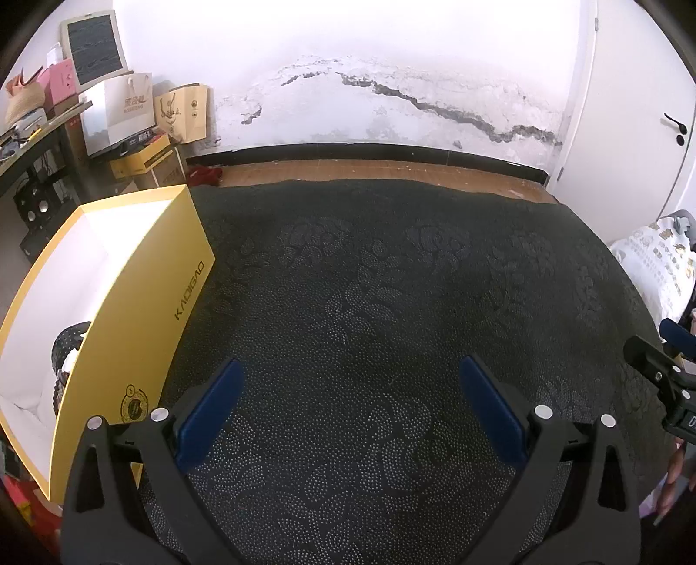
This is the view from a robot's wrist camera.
Query: Does the camera see pixel (179, 190) from a shorter distance than pixel (404, 61)? Return a boolean.
Result: true
Query: Depth to pixel (544, 140), please. Use centimetres.
Result: 122.0
Query: Pixel (395, 132) closer than pixel (476, 488)? Return a boolean.
Result: false
Query: Find the distance between pixel (339, 301) and the camera. Use centimetres.
Result: 26.2
Query: Is the camera more than 40 cm away from pixel (146, 381)? Return a boolean.
Result: false
Query: Next, the distance between pixel (146, 381) and pixel (544, 140). Use centimetres.
Result: 207.5
